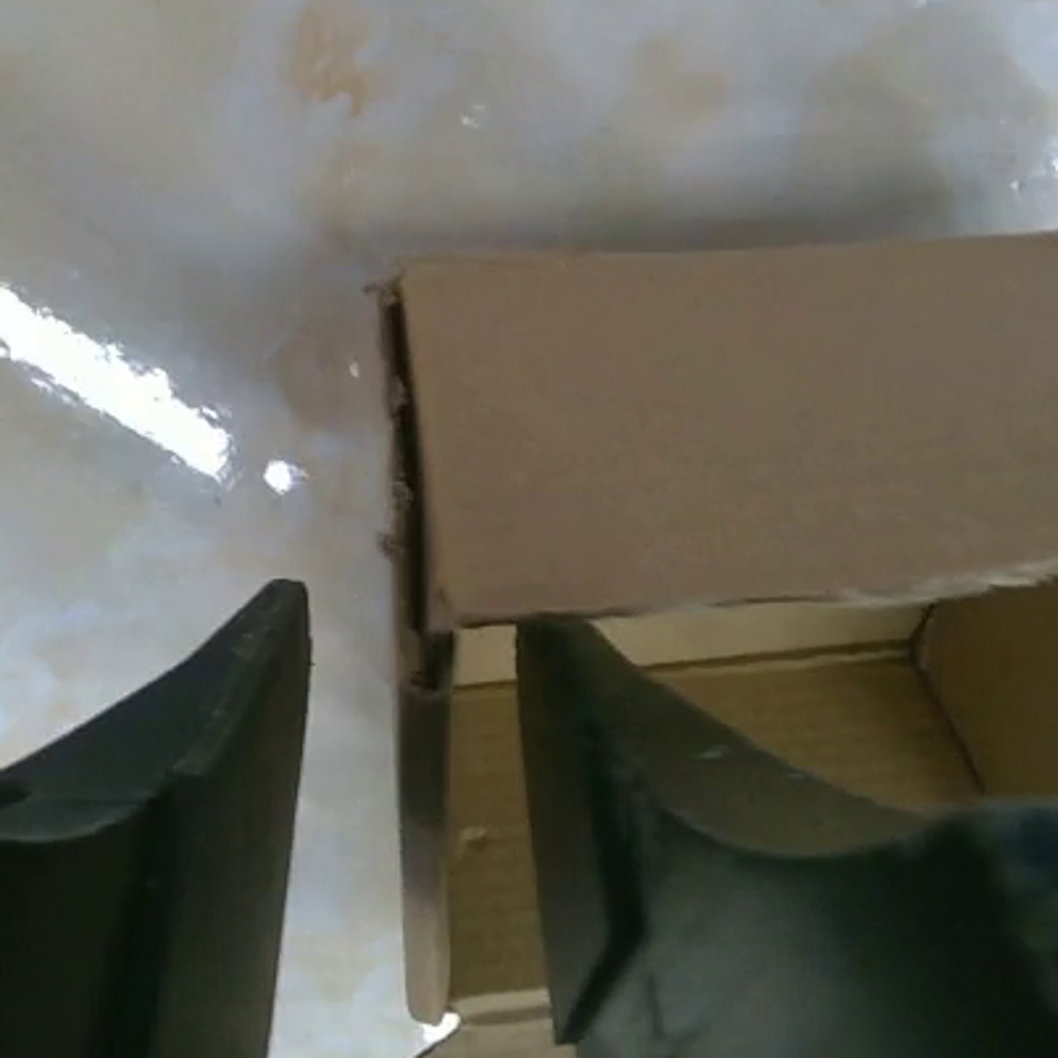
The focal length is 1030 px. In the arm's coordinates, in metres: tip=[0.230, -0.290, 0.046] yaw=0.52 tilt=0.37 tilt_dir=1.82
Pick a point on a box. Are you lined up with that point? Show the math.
Box: at (890, 496)
Going straight down, the gripper lands at: (392, 489)
Offset right in the picture ≈ 0.046 m
Offset up in the picture ≈ 0.037 m
Picture right, in the arm's axes = (cos(yaw), sin(yaw)) = (cos(0.52), sin(0.52)) = (0.868, 0.497)
Picture up, in the arm's axes = (-sin(yaw), cos(yaw)) = (-0.497, 0.868)
Move = offset right × picture right + offset up × picture up = 0.046 × (0.868, 0.497) + 0.037 × (-0.497, 0.868) = (0.022, 0.055) m
Target = tip + move = (0.230, -0.290) + (0.022, 0.055) = (0.252, -0.235) m
Distance to move = √(0.022² + 0.055²) = 0.059 m
Lined up (within 0.02 m)? 0.059 ≥ 0.02, so no
